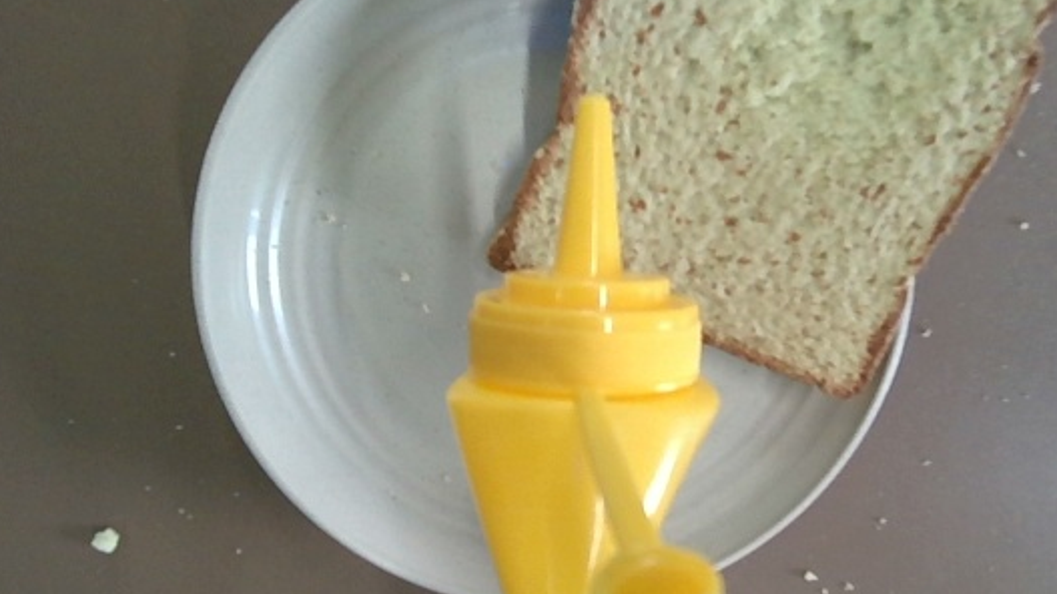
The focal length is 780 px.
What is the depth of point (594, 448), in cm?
11.9
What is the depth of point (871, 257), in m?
0.209
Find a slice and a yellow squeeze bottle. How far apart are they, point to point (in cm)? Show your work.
Slice: pixel (817, 69), depth ≈ 18.7 cm
Yellow squeeze bottle: pixel (572, 330), depth ≈ 12.1 cm
Difference across the image ≈ 8.7 cm
Depth difference = 18.7 − 12.1 = 6.6 cm
Total distance = √(difference across the image² + depth difference²) = √(8.7² + 6.6²) = 10.9 cm
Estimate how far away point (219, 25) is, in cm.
19.8
